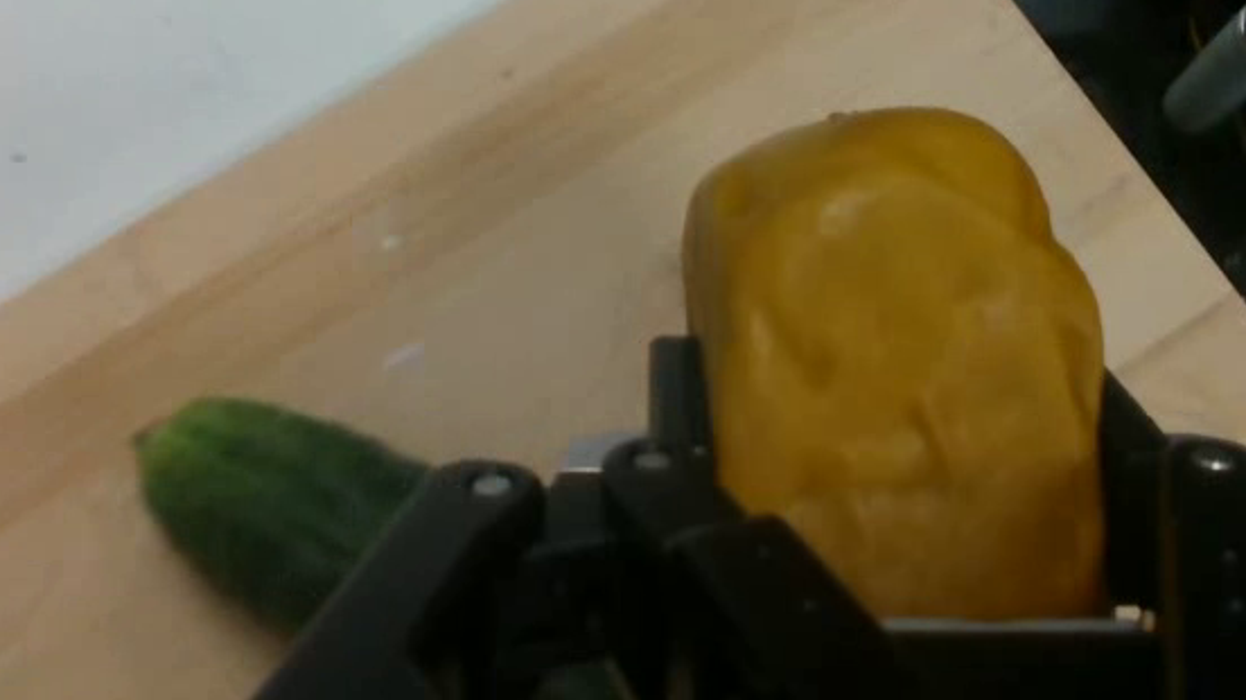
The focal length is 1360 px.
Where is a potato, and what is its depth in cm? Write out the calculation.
Location: (901, 353)
Edge pixels: (707, 377), (1101, 355)
Apparent size = sqrt((1101 - 707)^2 + (377 - 355)^2) = 395 px
Real size: about 4.4 cm
Depth = focal length * real size / apparent size = 1360 * 4.4 / 395 = 15.1 cm
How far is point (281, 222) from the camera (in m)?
0.30
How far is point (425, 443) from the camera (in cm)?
28.9
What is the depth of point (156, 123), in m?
0.32
